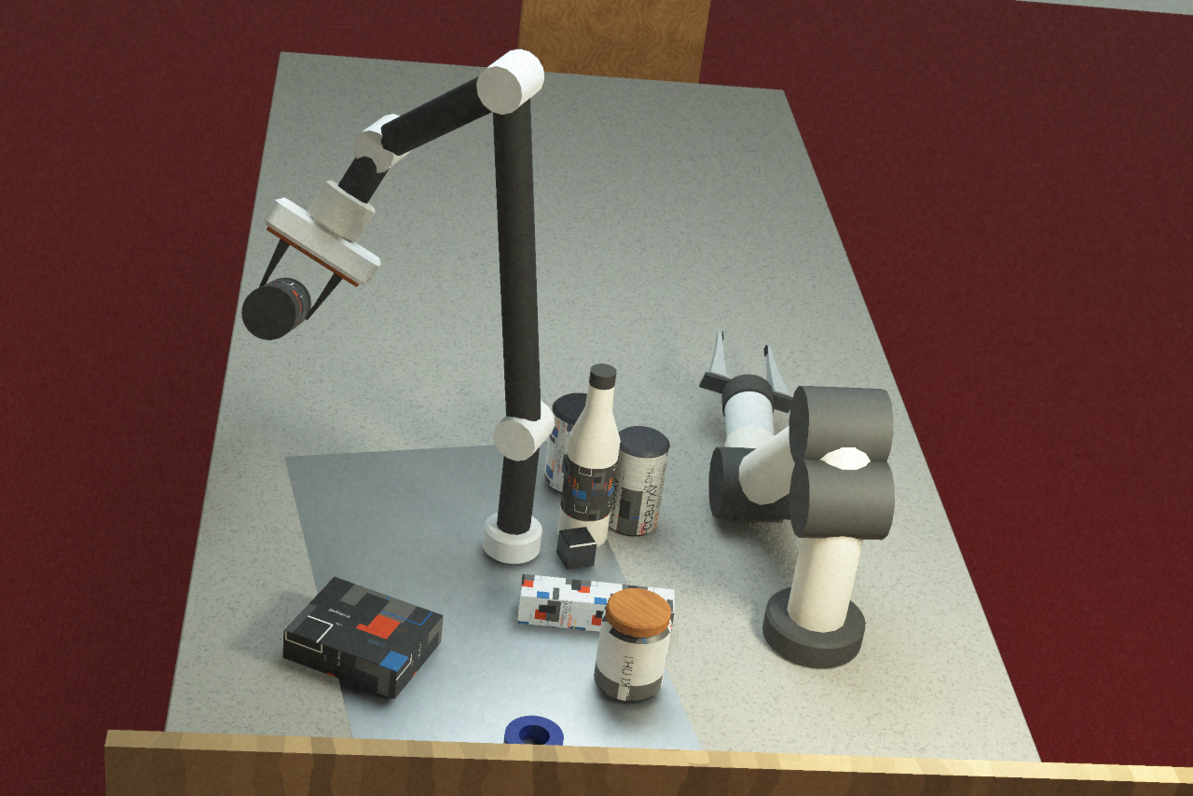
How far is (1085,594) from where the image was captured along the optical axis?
3.743m

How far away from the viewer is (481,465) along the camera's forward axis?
8.034ft

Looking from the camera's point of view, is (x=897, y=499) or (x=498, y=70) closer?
(x=498, y=70)

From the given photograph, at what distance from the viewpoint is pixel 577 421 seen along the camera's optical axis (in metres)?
2.264

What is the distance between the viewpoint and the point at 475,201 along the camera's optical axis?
3078 mm

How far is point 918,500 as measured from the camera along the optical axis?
2.492 m

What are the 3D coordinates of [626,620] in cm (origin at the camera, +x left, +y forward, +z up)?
(-3.2, 204.6, -23.3)

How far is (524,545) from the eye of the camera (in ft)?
7.435

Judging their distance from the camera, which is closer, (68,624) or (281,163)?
(281,163)

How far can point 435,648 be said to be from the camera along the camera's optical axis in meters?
2.133

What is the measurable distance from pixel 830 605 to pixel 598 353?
26.74 inches

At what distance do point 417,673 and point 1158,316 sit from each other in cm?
313.6

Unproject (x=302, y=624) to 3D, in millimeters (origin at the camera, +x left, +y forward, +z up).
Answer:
(314, 2083, -243)

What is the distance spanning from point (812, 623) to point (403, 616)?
17.91 inches

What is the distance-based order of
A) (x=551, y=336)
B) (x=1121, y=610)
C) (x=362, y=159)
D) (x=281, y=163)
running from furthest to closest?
1. (x=1121, y=610)
2. (x=281, y=163)
3. (x=551, y=336)
4. (x=362, y=159)

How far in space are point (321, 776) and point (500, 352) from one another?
1.153 metres

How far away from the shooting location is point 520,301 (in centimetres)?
211.9
